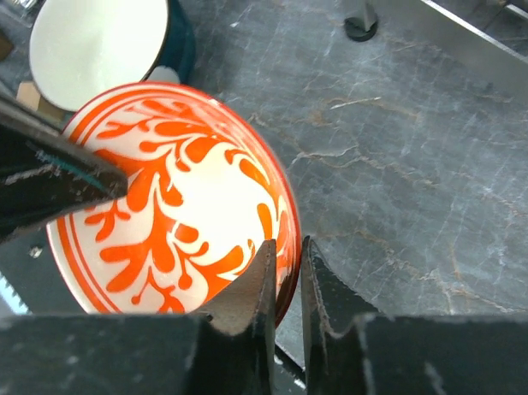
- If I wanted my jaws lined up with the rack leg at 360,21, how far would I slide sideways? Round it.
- Right by 5cm
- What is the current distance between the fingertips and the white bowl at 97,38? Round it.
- 23cm
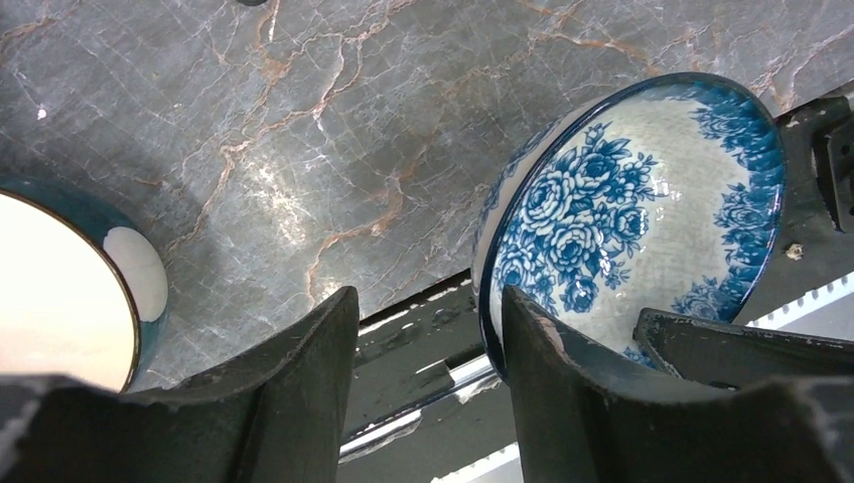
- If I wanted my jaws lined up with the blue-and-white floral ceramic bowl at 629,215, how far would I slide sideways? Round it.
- Right by 8cm
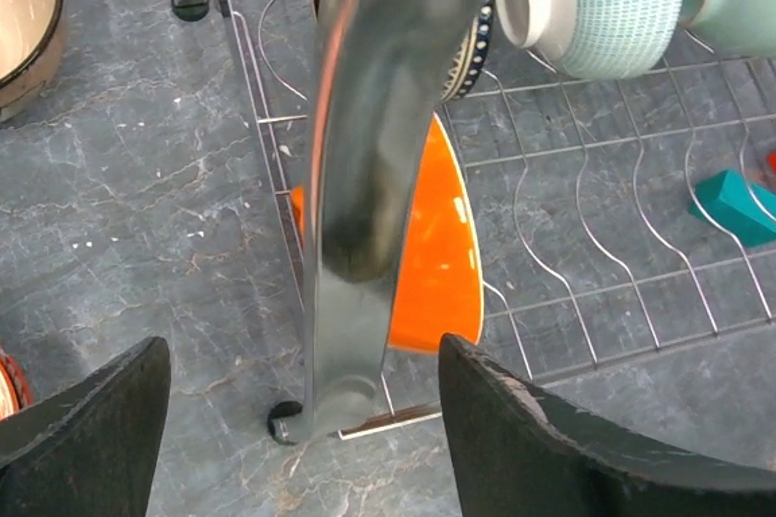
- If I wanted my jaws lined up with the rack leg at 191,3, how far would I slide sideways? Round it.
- Left by 7cm
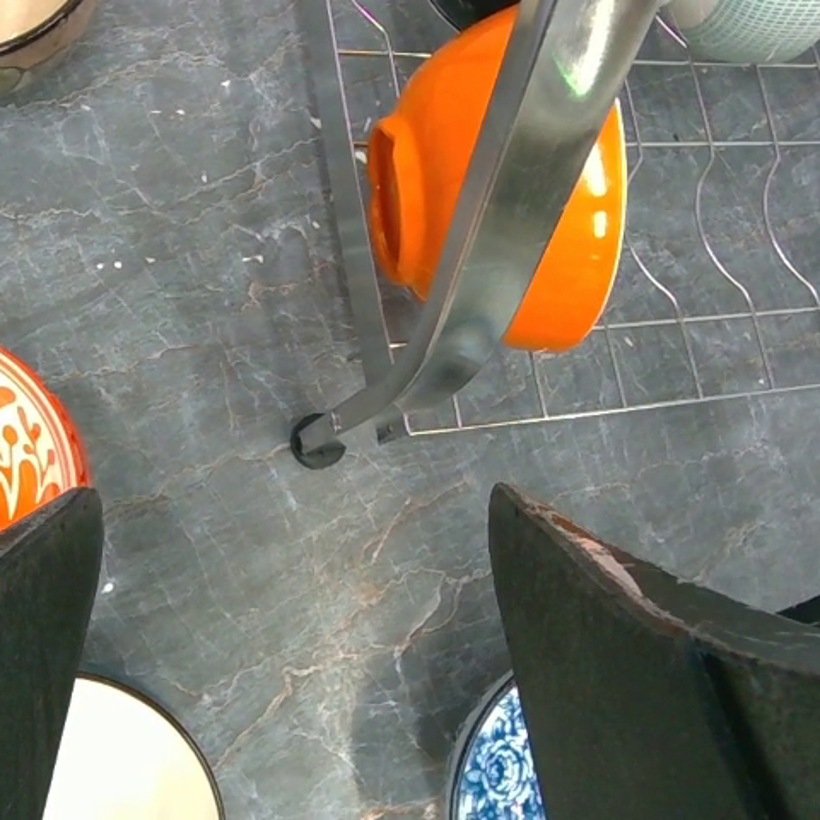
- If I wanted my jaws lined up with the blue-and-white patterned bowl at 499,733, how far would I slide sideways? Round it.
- Right by 8cm
